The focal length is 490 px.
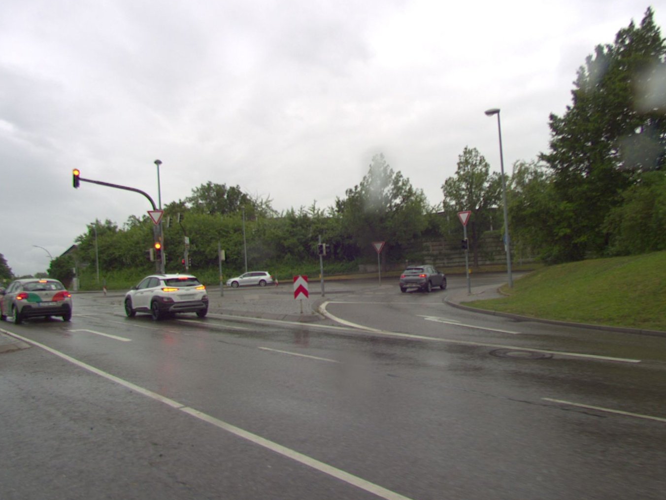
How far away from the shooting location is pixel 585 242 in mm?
23444

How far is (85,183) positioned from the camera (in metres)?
24.1

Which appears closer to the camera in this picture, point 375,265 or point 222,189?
point 375,265

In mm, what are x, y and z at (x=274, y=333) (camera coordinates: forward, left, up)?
(13035, 1548, -2158)

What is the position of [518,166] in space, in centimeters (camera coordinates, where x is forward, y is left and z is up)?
(2363, -891, 388)

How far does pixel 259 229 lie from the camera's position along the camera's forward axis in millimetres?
58699

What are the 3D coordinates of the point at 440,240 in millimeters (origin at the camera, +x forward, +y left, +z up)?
(57515, -12538, 1078)

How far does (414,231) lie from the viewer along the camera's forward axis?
52975 mm

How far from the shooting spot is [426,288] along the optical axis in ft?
89.3

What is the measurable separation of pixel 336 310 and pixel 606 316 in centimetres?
940

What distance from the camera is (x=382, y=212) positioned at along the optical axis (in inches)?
2048

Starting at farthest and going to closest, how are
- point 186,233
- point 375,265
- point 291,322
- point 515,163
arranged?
point 186,233 → point 375,265 → point 515,163 → point 291,322

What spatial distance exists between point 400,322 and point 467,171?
4322 cm

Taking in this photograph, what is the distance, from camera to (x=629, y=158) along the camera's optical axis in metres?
19.3

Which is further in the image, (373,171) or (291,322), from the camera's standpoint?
(373,171)

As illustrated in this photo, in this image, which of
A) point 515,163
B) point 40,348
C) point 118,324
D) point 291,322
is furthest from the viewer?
point 515,163

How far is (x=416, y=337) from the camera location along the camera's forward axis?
11.4 m

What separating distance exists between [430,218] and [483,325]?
4489cm

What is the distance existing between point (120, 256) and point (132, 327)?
50.2 m

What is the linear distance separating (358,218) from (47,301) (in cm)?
3500

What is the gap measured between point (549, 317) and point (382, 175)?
130ft

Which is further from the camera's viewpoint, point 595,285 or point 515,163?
point 515,163

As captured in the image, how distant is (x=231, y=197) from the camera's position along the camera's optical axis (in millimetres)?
71525
